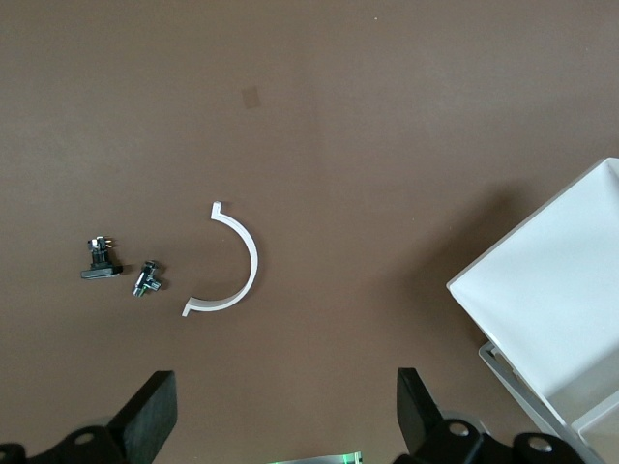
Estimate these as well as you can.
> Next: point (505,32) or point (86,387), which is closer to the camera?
Point (505,32).
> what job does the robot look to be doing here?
It looks like picking loose parts off the flat surface, possibly to put them in a container.
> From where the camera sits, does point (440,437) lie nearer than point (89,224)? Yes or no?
Yes.
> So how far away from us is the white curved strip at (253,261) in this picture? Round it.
61 cm.
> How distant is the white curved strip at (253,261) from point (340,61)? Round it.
34 cm.
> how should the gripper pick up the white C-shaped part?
Close the fingers across the thin band of the arc and grip gently so it doesn't flex or slip.
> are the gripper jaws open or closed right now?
They're open, with a wide gap and nothing held between them.
